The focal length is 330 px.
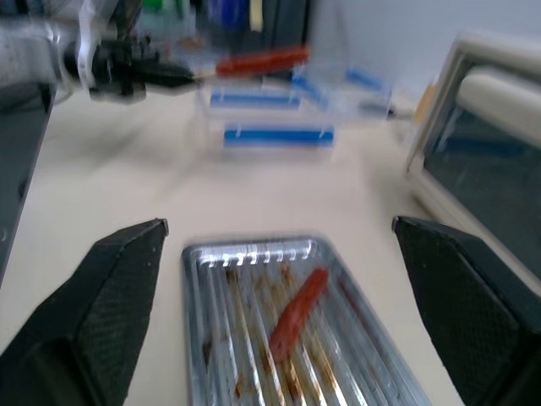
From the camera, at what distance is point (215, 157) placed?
17.42 inches

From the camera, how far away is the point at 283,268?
274 mm

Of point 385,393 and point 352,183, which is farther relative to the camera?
point 352,183

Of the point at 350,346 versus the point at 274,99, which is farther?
the point at 274,99

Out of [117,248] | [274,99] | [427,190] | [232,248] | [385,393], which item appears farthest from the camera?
[274,99]

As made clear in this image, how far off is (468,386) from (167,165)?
390 millimetres

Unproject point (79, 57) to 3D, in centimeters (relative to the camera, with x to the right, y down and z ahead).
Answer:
(-17.9, -13.9, 31.9)

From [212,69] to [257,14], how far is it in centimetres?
88.0

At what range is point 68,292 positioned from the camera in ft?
0.20

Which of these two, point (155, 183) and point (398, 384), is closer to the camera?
point (398, 384)

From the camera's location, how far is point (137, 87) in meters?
0.34

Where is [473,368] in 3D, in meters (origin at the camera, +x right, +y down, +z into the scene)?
(0.041, 0.033, 0.065)

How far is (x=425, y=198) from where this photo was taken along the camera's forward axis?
0.36 meters

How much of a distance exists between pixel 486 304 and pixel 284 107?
0.49 m

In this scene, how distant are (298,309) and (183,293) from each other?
0.09 meters

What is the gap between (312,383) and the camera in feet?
0.65

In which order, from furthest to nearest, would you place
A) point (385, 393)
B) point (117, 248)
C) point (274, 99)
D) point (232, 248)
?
point (274, 99), point (232, 248), point (385, 393), point (117, 248)

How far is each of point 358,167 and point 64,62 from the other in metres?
0.37

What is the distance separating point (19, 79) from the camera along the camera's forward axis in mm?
318

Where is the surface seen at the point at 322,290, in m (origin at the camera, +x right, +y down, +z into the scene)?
(0.043, 0.067, 0.252)

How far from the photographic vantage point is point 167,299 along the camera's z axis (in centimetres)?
24.8

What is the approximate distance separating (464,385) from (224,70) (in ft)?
1.01

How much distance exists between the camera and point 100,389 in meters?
0.06
